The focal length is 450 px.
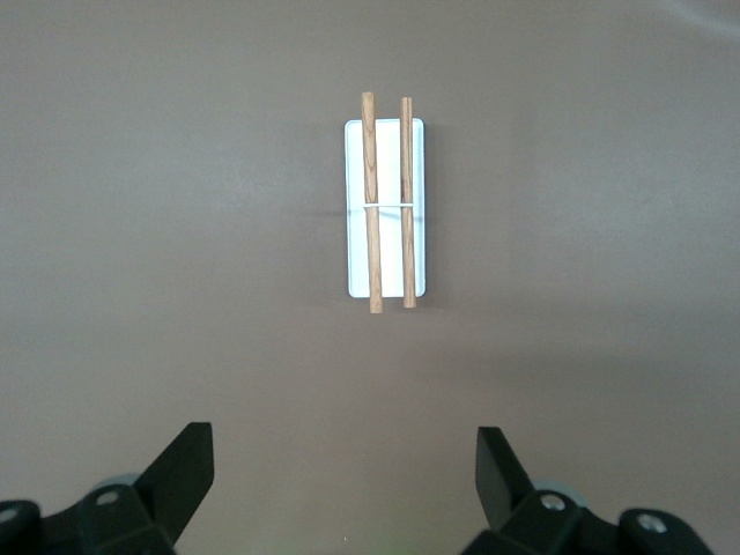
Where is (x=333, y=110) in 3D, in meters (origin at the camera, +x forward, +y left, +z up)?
(0.609, 0.055, 0.234)

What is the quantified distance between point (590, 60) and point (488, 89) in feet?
0.457

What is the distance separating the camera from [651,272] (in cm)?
61.7

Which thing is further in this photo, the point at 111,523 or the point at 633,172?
the point at 633,172

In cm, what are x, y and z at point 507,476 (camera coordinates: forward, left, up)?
(11.9, -3.6, -5.2)

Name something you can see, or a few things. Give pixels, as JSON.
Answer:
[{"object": "rack", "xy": [386, 208]}]

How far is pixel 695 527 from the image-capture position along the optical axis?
0.646 m

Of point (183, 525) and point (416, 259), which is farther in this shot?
point (416, 259)

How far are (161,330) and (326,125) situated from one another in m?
0.375

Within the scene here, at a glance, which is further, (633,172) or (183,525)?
(633,172)

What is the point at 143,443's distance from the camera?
664mm

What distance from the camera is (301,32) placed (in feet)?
1.966

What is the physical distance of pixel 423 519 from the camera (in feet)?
2.174

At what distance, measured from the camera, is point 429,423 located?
648mm

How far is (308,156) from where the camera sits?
2.021 feet

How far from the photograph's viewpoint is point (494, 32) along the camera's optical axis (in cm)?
59.2

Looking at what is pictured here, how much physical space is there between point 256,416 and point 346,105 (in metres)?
0.460

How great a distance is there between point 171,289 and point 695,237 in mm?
736
